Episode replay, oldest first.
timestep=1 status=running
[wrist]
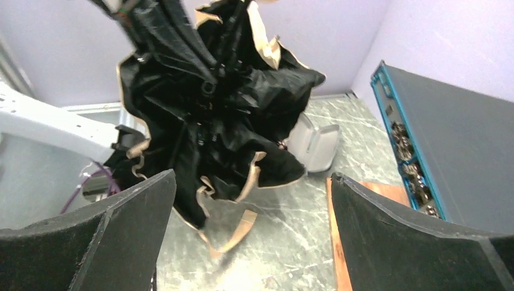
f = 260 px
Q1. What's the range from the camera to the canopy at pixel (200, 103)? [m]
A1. 0.47

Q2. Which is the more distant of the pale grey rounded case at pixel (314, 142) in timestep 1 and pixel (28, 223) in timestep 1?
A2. pale grey rounded case at pixel (314, 142) in timestep 1

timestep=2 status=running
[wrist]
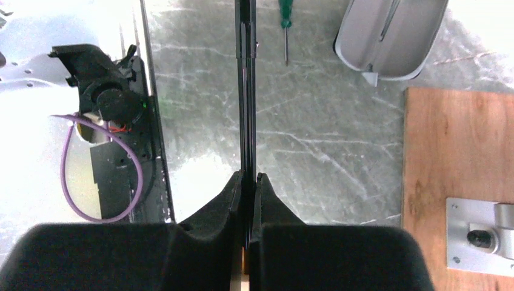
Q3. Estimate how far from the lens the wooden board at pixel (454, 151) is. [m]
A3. 0.40

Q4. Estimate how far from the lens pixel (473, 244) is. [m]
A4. 0.34

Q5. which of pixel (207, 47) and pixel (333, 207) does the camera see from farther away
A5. pixel (207, 47)

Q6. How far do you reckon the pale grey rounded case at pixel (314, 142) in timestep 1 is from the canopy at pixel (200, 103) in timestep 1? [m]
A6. 0.41

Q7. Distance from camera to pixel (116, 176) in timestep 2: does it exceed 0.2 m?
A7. Yes.

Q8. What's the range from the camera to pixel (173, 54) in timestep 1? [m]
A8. 0.32

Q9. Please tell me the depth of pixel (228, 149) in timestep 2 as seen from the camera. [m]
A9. 0.45

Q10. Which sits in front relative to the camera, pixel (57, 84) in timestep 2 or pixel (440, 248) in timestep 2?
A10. pixel (57, 84) in timestep 2

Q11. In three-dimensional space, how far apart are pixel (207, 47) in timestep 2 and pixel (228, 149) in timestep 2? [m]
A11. 0.20

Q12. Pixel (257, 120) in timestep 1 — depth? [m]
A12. 0.48

